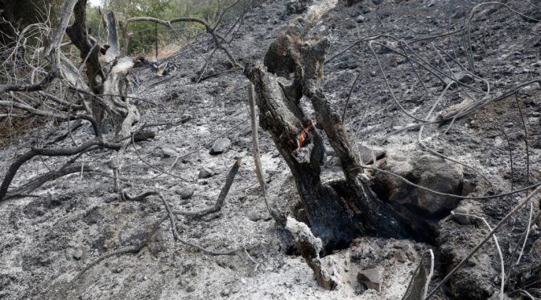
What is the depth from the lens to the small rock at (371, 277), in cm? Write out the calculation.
Edges: (357, 278), (382, 278)
Actual size across the line of sight ≈ 11.3 cm
Size in the image = 382 − 357 = 25 px
Focal length ≈ 510 px
Depth = focal length × actual size ÷ size in the image = 510 × 11.3 ÷ 25 = 230.5 cm
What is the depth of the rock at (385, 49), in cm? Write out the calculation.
Edges: (378, 48), (394, 48)
Actual size across the line of sight ≈ 15.4 cm
Size in the image = 394 − 378 = 16 px
Depth = focal length × actual size ÷ size in the image = 510 × 15.4 ÷ 16 = 490.9 cm
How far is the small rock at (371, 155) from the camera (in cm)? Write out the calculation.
Edges: (358, 149), (386, 154)
Actual size across the line of sight ≈ 16.4 cm
Size in the image = √((386 − 358)² + (154 − 149)²) = 28 px
Depth = focal length × actual size ÷ size in the image = 510 × 16.4 ÷ 28 = 298.7 cm
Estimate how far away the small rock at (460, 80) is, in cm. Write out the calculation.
Edges: (444, 80), (472, 76)
Actual size across the line of sight ≈ 20.4 cm
Size in the image = √((472 − 444)² + (80 − 76)²) = 28 px
Depth = focal length × actual size ÷ size in the image = 510 × 20.4 ÷ 28 = 371.6 cm
